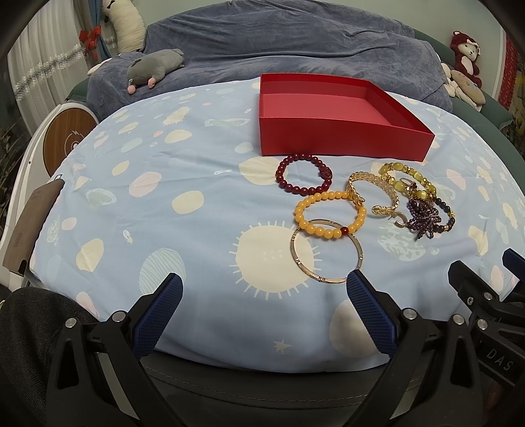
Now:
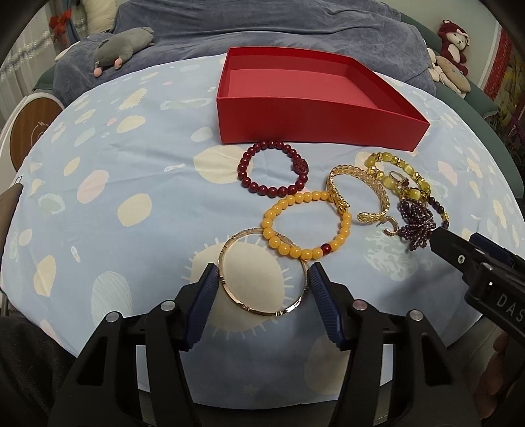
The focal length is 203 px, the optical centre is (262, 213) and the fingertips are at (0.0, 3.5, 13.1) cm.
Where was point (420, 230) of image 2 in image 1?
[425, 221]
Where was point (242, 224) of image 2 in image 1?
[280, 214]
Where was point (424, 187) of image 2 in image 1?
[430, 189]
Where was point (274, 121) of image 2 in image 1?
[304, 137]
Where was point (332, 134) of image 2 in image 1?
[352, 148]
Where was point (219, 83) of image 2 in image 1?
[258, 105]
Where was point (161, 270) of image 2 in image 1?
[212, 246]
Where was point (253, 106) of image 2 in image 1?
[288, 125]
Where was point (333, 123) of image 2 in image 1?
[351, 139]
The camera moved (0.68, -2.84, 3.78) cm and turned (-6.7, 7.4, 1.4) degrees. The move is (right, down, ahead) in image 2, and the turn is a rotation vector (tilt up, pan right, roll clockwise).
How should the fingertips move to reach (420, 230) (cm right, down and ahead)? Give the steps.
In image 1: (425, 221)
Lens distortion: large, but it has little effect on this depth
With the camera's turn undone = (425, 221) rotated by (6.7, -7.4, -1.4) degrees = (386, 194)
Shift in y = 194 − 230 = -36 px
Pixels from centre = 194 − 213 = -19 px
Depth = (focal length × move down − pixels from centre × move ahead) ÷ shift = (203 × (-2.84) − (-19) × 3.78) ÷ (-36) = (-576.52 − (-71.82)) ÷ (-36) = -504.7 ÷ (-36) = 14.0 cm
Right of the camera ≈ 14.1 cm
Down from the camera ≈ 1.5 cm
From the fingertips = (right, down, depth) − fingertips = (14.1, 1.5, 14.0) − (0.0, 3.5, 13.1) = (14.1, -2.0, 0.9) cm
Between the fingers? no
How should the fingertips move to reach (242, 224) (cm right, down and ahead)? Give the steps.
In image 1: (280, 214)
Lens distortion: small
With the camera's turn undone = (280, 214) rotated by (6.7, -7.4, -1.4) degrees = (253, 190)
Shift in y = 190 − 224 = -34 px
Pixels from centre = 190 − 213 = -23 px
Depth = (focal length × move down − pixels from centre × move ahead) ÷ shift = (203 × (-2.84) − (-23) × 3.78) ÷ (-34) = (-576.52 − (-86.94)) ÷ (-34) = -489.58 ÷ (-34) = 14.4 cm
Right of the camera = (x − centre x) × depth ÷ focal length = (242 − 262) × 14.4 ÷ 203 = -1.4 cm
Down from the camera = (y − centre y) × depth ÷ focal length = (224 − 213) × 14.4 ÷ 203 = 0.8 cm
From the fingertips = (right, down, depth) − fingertips = (-1.4, 0.8, 14.4) − (0.0, 3.5, 13.1) = (-1.4, -2.7, 1.3) cm
Between the fingers? no
